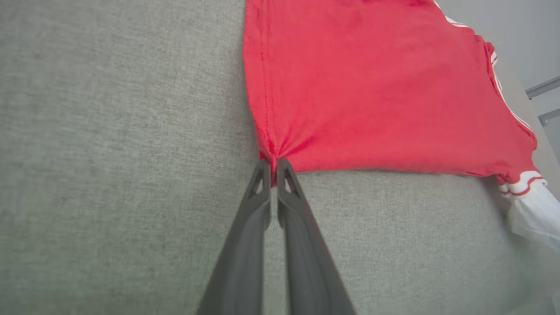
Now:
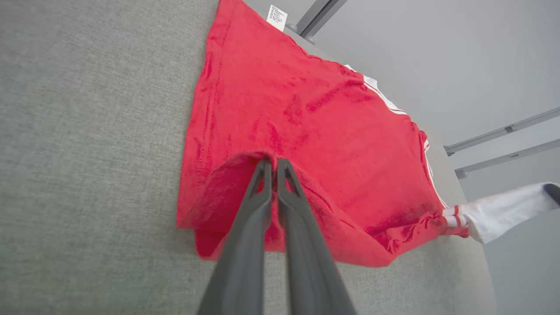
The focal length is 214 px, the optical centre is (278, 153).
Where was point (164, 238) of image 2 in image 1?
[237, 87]
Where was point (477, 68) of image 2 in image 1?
out of view
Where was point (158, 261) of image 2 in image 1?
[234, 103]
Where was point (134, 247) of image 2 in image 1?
[213, 89]
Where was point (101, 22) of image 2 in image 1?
out of view
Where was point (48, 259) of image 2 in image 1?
[149, 87]
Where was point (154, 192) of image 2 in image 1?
[225, 51]
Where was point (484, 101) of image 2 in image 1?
out of view
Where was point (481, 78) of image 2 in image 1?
out of view
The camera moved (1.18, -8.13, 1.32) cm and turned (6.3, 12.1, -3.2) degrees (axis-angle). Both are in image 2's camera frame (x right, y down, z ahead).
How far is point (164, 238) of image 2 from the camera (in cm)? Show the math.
Same point in image 1: (237, 87)
Lens distortion: small
With the camera's turn undone = (237, 87) rotated by (-6.3, -12.1, 3.2) degrees = (193, 105)
Disparity in y = 105 − 238 = -133 px
Pixels from centre = 105 − 153 = -48 px
Depth = (focal length × move down − pixels from centre × move ahead) ÷ disparity = (214 × (-8.13) − (-48) × 1.32) ÷ (-133) = (-1739.82 − (-63.36)) ÷ (-133) = -1676.46 ÷ (-133) = 12.6 cm
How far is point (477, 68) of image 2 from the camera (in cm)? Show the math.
Same point in image 1: out of view, so can't triangulate
Estimated depth ≈ 68.2 cm
